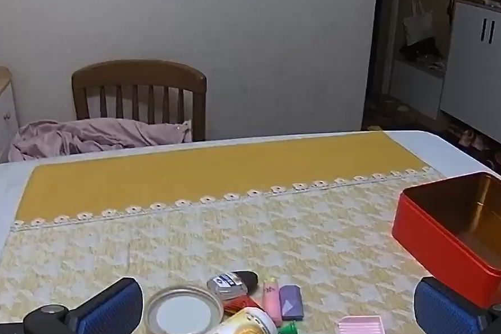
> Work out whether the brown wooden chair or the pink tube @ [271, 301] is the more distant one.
brown wooden chair
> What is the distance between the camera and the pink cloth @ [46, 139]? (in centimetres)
97.5
